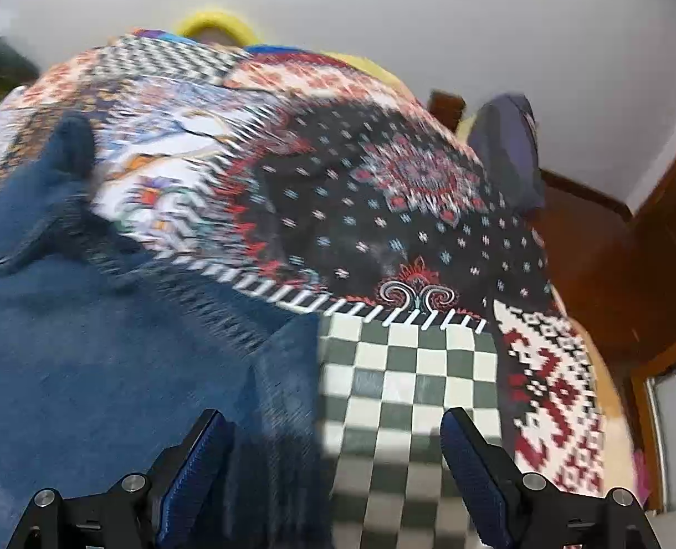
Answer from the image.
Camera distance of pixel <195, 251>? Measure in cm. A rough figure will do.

Its depth is about 18cm.

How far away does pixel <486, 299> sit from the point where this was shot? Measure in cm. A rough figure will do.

Estimated at 19cm.

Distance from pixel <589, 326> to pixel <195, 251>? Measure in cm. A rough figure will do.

The distance is about 119cm.

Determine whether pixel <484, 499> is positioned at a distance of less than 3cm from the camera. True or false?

false

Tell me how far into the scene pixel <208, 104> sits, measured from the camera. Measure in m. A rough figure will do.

It's about 0.29m away.

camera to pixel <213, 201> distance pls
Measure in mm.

Roughly 194mm from the viewpoint.

